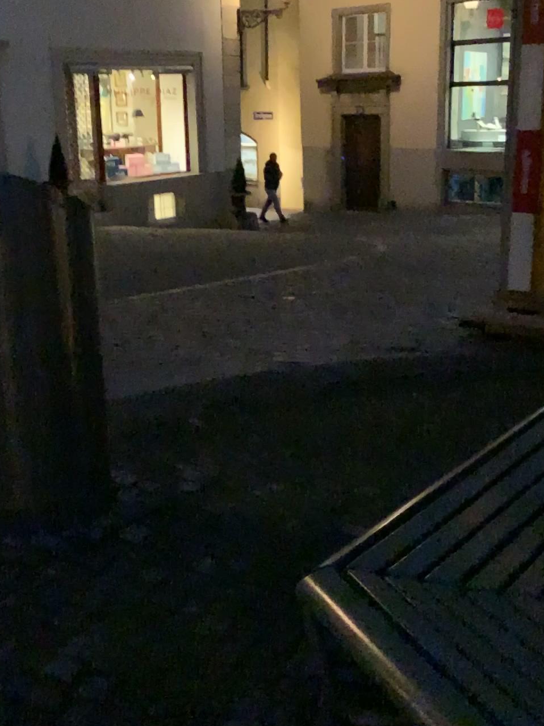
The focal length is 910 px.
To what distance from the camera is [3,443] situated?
2875 mm

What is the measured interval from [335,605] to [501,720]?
1.32 feet

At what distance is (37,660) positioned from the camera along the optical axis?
227cm

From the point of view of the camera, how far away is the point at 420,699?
1.47m

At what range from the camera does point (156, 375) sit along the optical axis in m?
4.69

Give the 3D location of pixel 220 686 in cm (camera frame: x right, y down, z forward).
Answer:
(-12, 75, 215)

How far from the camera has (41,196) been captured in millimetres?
2636

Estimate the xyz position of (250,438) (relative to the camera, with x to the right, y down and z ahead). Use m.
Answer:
(-0.09, 0.32, 3.84)

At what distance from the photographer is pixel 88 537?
9.51 feet

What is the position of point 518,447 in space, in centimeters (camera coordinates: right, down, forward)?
(68, 23, 253)

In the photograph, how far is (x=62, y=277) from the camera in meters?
2.73

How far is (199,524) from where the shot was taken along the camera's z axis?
119 inches

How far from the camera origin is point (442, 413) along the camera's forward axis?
4.07m

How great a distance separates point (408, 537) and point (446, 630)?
362mm
